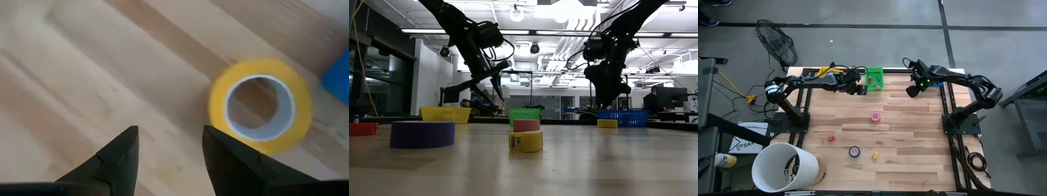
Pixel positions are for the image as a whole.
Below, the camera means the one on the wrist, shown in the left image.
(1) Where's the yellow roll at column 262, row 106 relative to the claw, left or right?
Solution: Right
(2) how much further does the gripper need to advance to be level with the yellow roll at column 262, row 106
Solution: 4.9 cm
